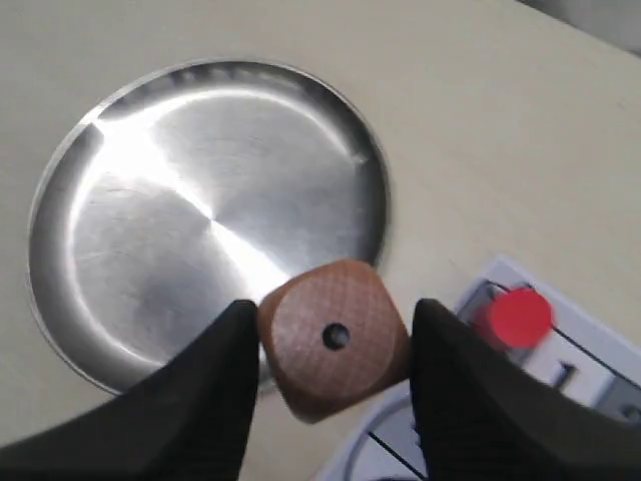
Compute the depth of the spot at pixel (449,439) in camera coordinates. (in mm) 87 mm
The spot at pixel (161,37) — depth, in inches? 16.3 in
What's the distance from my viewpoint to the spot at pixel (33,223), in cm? 35.8 cm
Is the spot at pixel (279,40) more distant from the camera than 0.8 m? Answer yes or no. no
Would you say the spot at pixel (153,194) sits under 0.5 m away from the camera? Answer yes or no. yes
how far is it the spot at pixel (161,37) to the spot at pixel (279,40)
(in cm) 10.0 cm
